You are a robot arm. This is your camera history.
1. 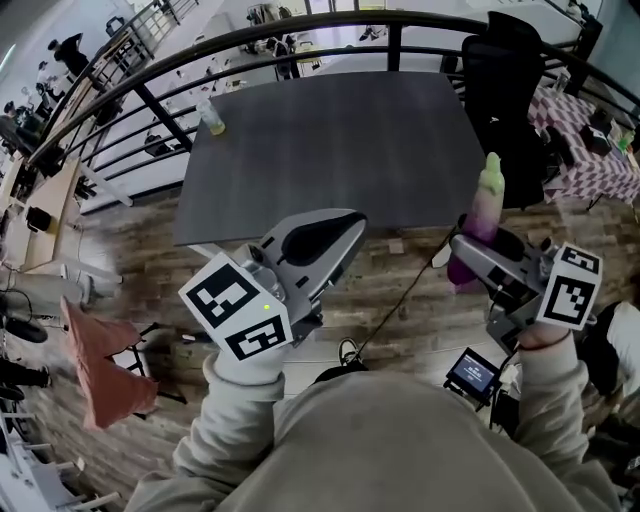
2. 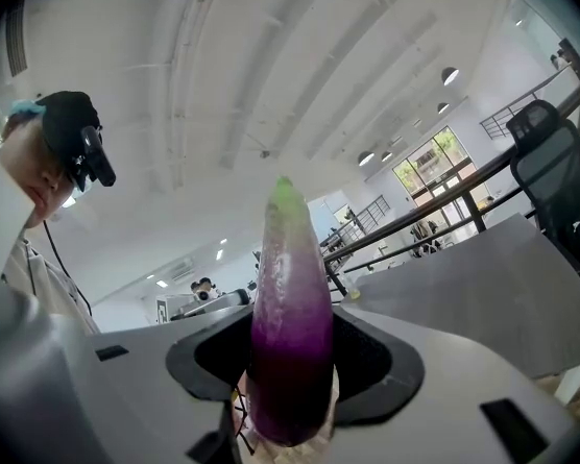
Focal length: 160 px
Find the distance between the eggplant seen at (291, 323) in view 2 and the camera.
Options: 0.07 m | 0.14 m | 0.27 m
0.07 m
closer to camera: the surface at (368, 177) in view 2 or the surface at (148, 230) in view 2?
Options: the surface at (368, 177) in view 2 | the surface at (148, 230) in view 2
the surface at (148, 230) in view 2
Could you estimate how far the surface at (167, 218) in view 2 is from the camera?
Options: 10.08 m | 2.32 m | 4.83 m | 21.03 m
2.32 m
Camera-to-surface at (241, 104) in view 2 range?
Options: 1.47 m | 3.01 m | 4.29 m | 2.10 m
2.10 m
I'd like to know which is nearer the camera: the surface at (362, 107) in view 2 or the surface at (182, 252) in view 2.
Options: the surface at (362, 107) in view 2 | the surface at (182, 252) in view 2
the surface at (182, 252) in view 2
